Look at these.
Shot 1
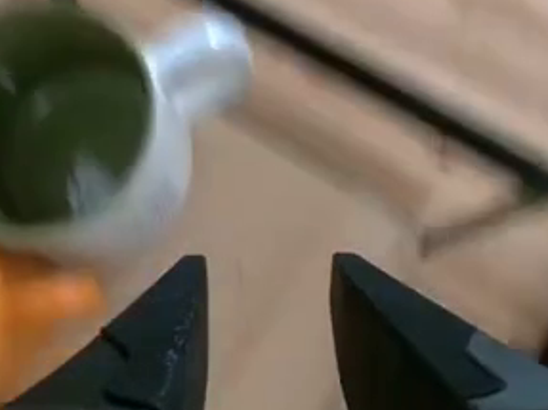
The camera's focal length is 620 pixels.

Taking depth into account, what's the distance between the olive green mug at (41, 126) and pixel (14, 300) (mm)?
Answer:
120
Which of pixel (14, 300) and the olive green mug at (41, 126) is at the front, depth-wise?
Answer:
pixel (14, 300)
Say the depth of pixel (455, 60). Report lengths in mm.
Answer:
359
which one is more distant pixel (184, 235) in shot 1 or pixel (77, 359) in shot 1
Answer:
pixel (184, 235) in shot 1
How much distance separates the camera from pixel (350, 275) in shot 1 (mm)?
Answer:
97
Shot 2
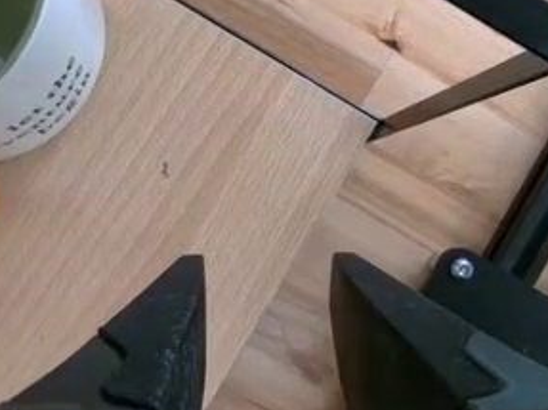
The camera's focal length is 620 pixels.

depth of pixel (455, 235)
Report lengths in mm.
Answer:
313
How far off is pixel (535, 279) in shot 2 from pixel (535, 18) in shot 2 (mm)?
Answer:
198
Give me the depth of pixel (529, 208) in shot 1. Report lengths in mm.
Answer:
347
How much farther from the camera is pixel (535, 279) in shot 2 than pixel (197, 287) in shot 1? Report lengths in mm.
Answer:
210
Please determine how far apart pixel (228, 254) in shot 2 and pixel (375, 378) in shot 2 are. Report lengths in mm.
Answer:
174
